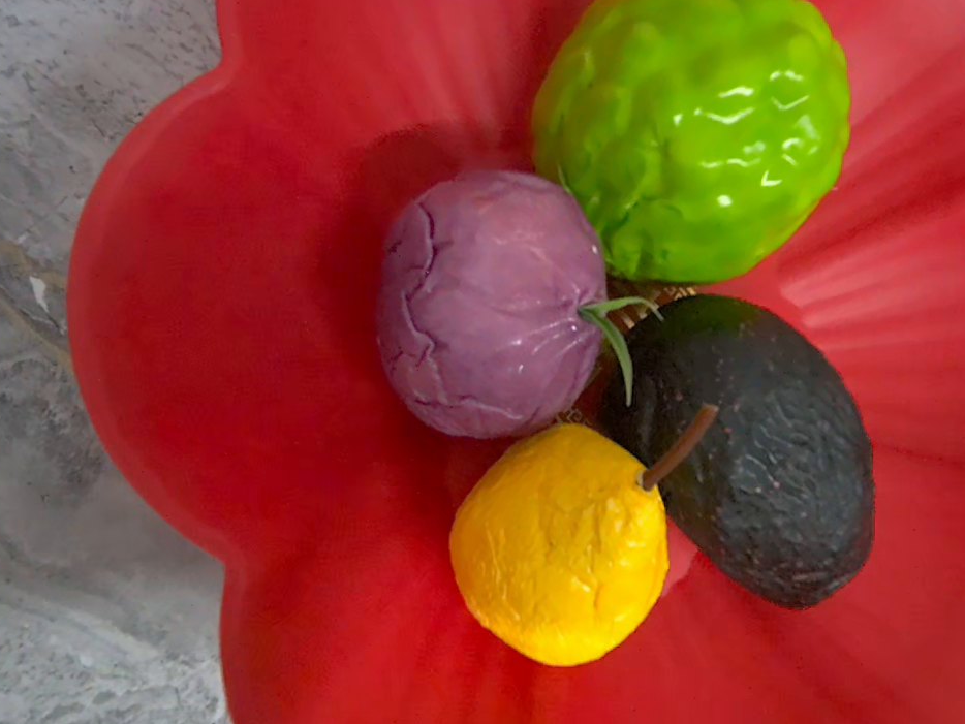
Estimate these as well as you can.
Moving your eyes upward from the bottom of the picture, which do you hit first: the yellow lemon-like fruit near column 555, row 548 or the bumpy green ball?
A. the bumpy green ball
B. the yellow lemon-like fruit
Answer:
B
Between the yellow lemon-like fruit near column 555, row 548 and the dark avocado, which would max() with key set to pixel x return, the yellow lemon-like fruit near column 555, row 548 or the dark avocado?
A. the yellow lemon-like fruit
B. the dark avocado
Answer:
B
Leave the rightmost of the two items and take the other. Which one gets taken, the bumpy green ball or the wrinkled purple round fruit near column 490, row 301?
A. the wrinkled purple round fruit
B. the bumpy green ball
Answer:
A
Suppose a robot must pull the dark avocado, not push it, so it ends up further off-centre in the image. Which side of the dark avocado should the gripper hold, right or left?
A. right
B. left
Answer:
A
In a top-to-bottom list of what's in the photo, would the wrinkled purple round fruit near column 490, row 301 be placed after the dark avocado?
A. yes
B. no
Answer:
B
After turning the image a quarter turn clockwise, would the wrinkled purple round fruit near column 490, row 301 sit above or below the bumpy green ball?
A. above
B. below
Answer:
A
